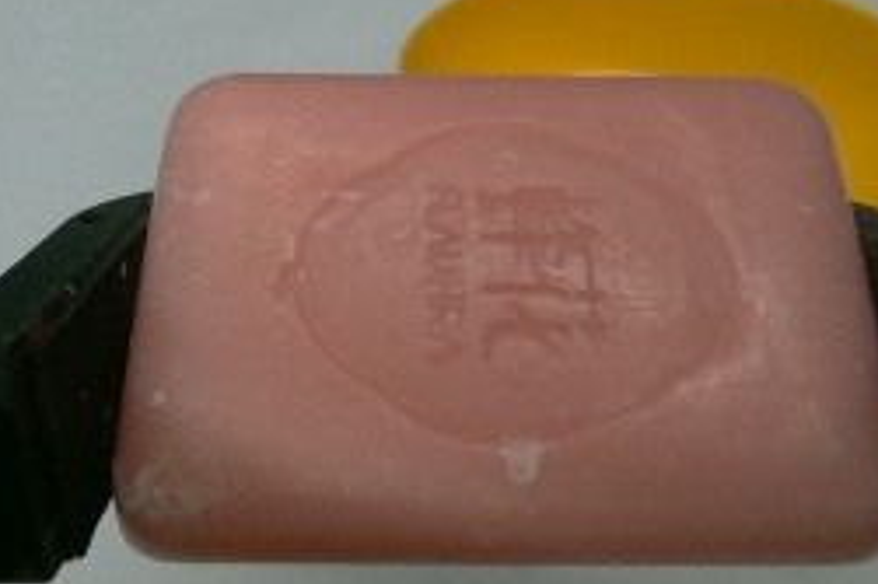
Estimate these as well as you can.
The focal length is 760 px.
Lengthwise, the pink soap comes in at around 7.2 centimeters.
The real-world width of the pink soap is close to 4.7 centimeters.
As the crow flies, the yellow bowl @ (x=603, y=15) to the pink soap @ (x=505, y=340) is 14.5 centimeters.
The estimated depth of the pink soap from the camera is 7.1 centimeters.
